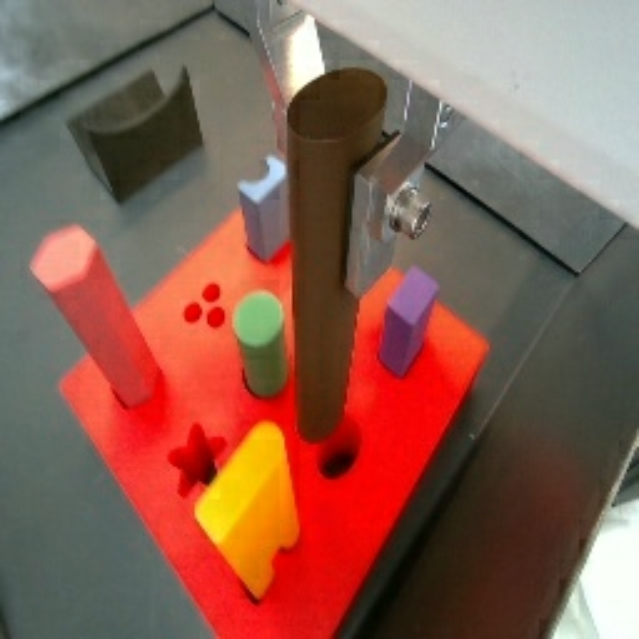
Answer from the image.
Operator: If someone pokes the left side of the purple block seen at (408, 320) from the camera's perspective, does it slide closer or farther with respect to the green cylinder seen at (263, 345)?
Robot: farther
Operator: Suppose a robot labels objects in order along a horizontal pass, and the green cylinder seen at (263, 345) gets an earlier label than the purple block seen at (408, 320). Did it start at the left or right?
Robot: left
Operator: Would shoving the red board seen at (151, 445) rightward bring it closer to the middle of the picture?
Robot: yes
